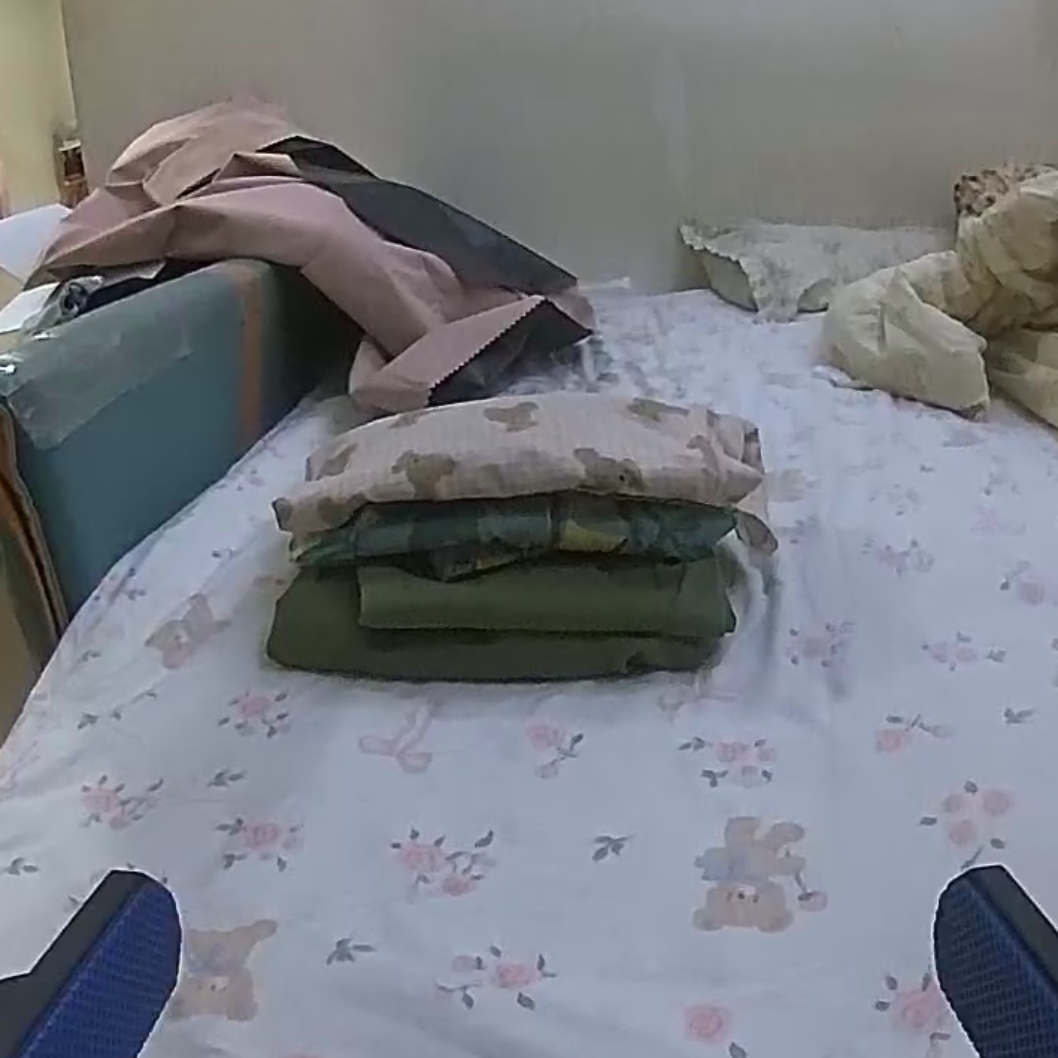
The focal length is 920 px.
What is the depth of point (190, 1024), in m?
0.340
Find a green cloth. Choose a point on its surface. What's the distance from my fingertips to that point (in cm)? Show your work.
Where the fingertips would meet: pixel (566, 869), depth ≈ 12.9 cm
Green cloth: pixel (539, 597), depth ≈ 55.7 cm
Forward = object depth - fingertip depth = 55.7 - 12.9 = 42.8 cm
Right of the fingertips ≈ -1.3 cm
Down from the fingertips ≈ -4.8 cm
Total distance = sqrt(forward^2 + right^2 + down^2) = sqrt(42.8^2 + (-1.3)^2 + (-4.8)^2) = 43.1 cm
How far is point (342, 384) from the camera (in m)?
1.142
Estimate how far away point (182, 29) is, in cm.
138.7
